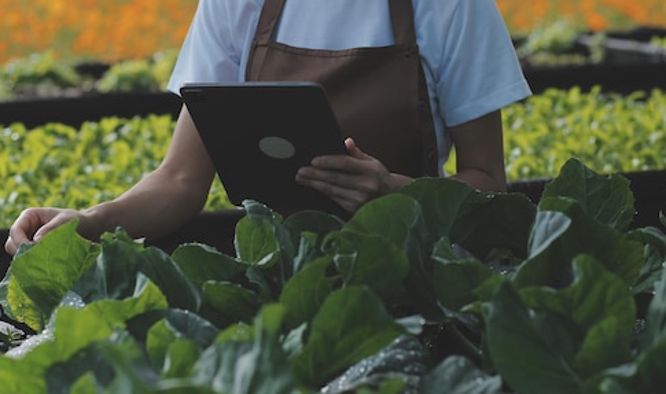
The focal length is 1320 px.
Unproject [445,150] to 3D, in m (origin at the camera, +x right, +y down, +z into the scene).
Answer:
(0.24, -0.10, 2.82)

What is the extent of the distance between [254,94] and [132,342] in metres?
1.09

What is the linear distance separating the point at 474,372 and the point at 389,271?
226mm

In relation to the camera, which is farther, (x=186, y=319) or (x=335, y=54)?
(x=335, y=54)

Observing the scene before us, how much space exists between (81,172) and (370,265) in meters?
2.77

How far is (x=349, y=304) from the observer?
1207 mm

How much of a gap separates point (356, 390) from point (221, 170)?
1.40m

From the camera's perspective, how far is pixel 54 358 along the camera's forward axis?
1.18 metres

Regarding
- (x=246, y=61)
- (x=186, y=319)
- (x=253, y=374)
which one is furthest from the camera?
(x=246, y=61)

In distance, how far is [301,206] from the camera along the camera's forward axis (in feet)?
8.38

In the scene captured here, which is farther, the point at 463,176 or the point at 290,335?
the point at 463,176

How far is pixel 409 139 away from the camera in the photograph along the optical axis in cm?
271

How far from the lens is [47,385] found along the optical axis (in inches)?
45.1

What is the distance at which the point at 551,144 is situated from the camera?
13.9 feet

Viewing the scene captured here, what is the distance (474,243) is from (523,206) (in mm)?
77

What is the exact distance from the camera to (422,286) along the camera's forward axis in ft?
4.79

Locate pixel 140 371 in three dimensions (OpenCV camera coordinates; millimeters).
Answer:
(-165, 150, 1129)

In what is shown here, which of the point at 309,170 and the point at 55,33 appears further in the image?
the point at 55,33

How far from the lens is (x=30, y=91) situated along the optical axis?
22.0 feet

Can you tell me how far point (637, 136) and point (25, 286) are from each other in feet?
9.93

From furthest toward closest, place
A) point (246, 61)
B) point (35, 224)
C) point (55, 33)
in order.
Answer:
point (55, 33), point (246, 61), point (35, 224)

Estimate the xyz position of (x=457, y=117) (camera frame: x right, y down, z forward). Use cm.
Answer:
(25, -16, 267)

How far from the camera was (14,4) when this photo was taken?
10.6 metres
